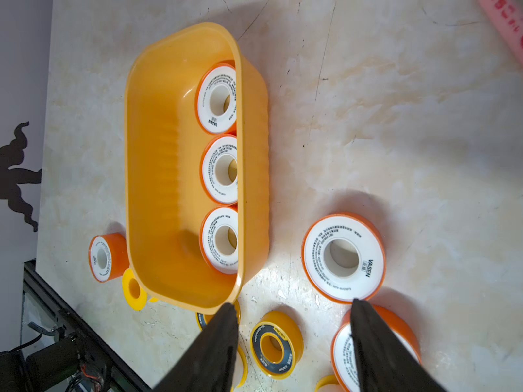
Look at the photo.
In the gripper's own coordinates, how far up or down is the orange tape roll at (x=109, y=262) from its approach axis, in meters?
It's 0.164 meters down in the gripper's frame.
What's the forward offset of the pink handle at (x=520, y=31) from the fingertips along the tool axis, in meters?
0.113 meters or so.
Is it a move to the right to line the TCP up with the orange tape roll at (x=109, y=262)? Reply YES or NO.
NO.
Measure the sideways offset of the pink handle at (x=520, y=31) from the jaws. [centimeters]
15.0 centimeters to the right, approximately.
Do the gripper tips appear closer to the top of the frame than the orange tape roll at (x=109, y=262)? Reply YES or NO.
NO.
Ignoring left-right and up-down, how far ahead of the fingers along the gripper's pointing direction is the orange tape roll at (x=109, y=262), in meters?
Something like 0.197 meters.
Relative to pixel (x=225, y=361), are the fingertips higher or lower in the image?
The fingertips are higher in the image.
